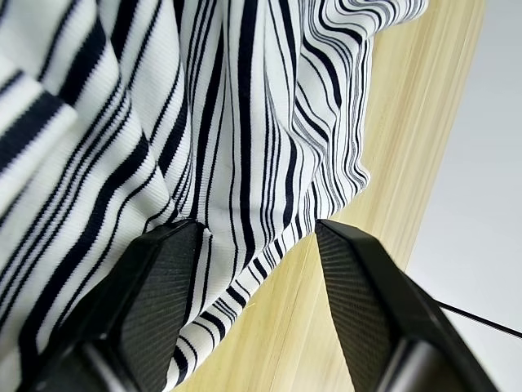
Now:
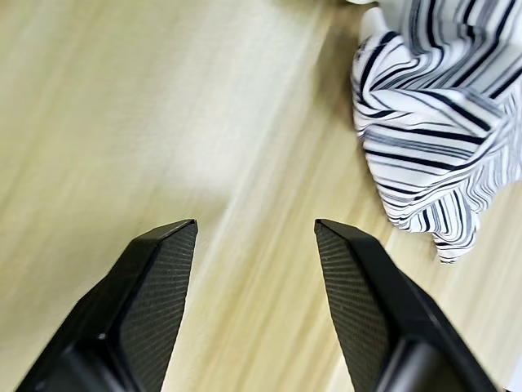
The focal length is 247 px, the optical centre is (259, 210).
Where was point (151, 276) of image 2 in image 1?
on the gripper
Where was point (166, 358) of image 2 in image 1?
on the gripper
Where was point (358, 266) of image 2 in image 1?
on the gripper
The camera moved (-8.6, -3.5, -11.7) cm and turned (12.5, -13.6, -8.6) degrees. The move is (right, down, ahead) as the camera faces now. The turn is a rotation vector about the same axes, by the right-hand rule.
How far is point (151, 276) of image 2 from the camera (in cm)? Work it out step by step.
In image 1: it moves with the camera, so can't triangulate
Estimated depth ~ 6.3 cm
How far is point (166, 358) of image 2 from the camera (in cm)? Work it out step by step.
In image 1: it moves with the camera, so can't triangulate
Estimated depth ~ 7.2 cm
